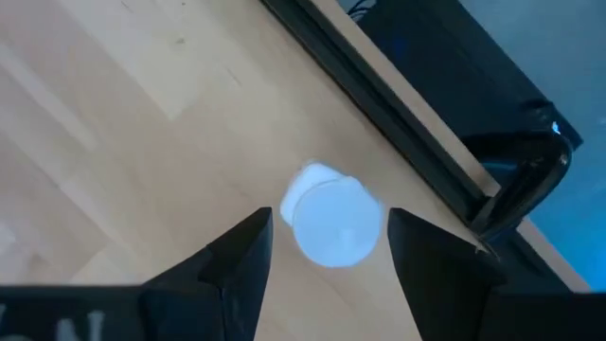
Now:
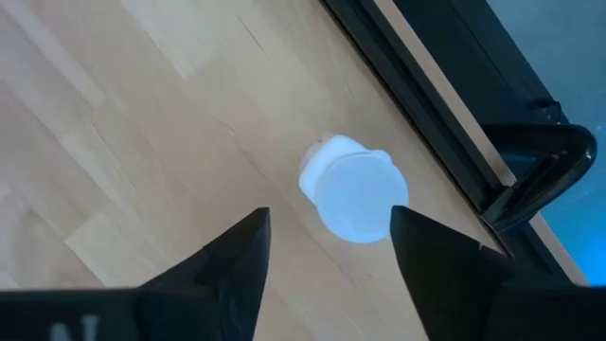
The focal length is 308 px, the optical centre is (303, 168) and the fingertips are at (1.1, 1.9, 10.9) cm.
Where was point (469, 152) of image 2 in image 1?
[449, 167]
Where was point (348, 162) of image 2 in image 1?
[320, 190]
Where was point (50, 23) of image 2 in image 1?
[45, 77]
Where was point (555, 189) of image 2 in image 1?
[536, 196]
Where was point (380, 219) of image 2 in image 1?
[361, 239]
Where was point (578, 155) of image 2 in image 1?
[552, 162]
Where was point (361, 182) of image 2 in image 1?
[335, 208]
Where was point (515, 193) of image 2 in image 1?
[498, 203]
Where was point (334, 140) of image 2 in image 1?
[309, 169]
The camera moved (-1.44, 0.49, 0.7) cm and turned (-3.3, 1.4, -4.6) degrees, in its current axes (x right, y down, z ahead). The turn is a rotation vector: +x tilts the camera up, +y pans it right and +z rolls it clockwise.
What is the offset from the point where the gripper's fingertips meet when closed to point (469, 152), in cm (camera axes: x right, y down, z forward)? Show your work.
Same point in image 1: (449, 167)
Lens distortion: small
Corrected for the turn = (449, 167) rotated by (3.3, -1.4, 4.6) degrees = (440, 161)
Parallax in x = 440 - 469 = -29 px
Pixels from centre = 440 - 303 = 137 px
Depth = (focal length × move right - pixels from centre × move ahead) / parallax = (308 × (-1.44) - 137 × 0.7) / (-29) = (-443.52 - 95.9) / (-29) = -539.42 / (-29) = 18.6 cm
Right of the camera = (x - centre x) × depth / focal length = (469 - 303) × 18.6 / 308 = 10.0 cm
Down from the camera = (y - centre y) × depth / focal length = (152 - 168) × 18.6 / 308 = -1.0 cm
Offset = (right, down, depth) - fingertips = (10.0, -1.0, 18.6) - (1.1, 1.9, 10.9) = (8.9, -2.9, 7.7) cm
If I closed now, would that point be between the fingertips? no
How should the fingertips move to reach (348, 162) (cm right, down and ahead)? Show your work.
Same point in image 1: (320, 190)
Lens distortion: small
Corrected for the turn = (320, 190) rotated by (3.3, -1.4, 4.6) degrees = (311, 173)
Parallax in x = 311 - 348 = -37 px
Pixels from centre = 311 - 303 = 8 px
Depth = (focal length × move right - pixels from centre × move ahead) / parallax = (308 × (-1.44) - 8 × 0.7) / (-37) = (-443.52 - 5.6) / (-37) = -449.12 / (-37) = 12.1 cm
Right of the camera = (x - centre x) × depth / focal length = (348 - 303) × 12.1 / 308 = 1.8 cm
Down from the camera = (y - centre y) × depth / focal length = (162 - 168) × 12.1 / 308 = -0.2 cm
Offset = (right, down, depth) - fingertips = (1.8, -0.2, 12.1) - (1.1, 1.9, 10.9) = (0.7, -2.1, 1.2) cm
If I closed now, would that point be between the fingertips? no
